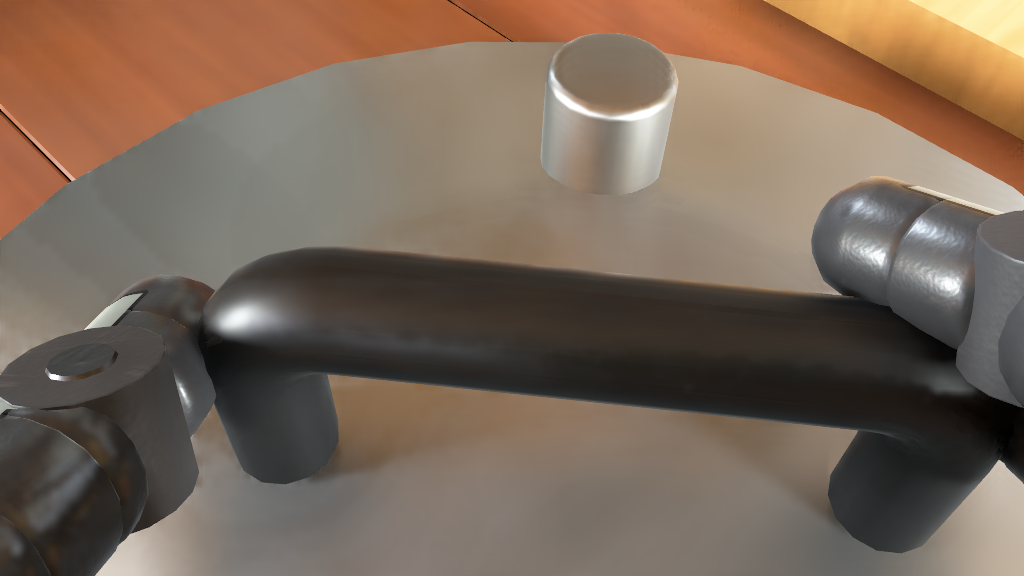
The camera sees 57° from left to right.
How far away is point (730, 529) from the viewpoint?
13.7 centimetres

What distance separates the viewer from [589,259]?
16.8 centimetres

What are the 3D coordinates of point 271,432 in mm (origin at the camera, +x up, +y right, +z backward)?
(-20, -33, -128)

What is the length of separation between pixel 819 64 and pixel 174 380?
0.219 m

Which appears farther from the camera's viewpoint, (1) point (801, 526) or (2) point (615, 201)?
(2) point (615, 201)

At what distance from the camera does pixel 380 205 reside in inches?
7.01

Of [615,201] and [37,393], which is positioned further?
[615,201]

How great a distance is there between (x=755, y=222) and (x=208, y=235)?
0.103 m

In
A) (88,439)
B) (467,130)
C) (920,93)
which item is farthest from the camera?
(920,93)

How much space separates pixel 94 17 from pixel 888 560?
261 millimetres

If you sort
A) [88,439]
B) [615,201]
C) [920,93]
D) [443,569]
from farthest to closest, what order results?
[920,93], [615,201], [443,569], [88,439]

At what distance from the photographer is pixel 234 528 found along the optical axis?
136mm

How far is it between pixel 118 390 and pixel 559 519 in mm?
64

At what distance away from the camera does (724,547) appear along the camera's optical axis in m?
0.135

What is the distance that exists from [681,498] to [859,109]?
13.0cm

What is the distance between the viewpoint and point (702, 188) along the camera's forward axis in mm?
184

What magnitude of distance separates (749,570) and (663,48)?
0.181 m

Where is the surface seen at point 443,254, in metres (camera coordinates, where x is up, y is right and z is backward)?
(0.006, -0.012, -0.168)

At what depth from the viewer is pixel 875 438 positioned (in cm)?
12.4

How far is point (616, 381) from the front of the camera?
0.109m

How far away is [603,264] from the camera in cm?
16.7

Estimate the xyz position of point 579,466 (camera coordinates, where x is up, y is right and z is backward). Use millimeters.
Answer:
(-27, 10, -141)

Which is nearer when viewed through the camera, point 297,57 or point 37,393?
point 37,393
